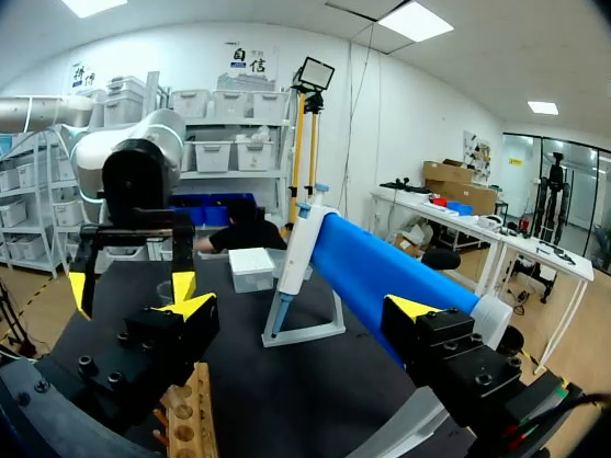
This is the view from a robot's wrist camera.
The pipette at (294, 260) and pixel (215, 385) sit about 24.9 cm from each other.
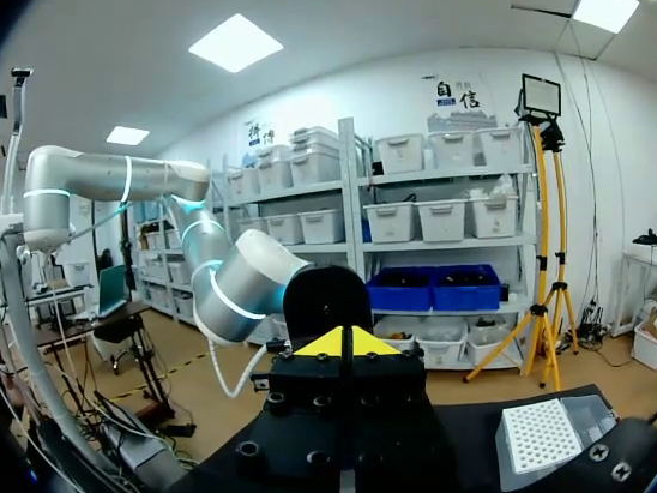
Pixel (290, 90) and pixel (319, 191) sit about 143.0 cm from each other.
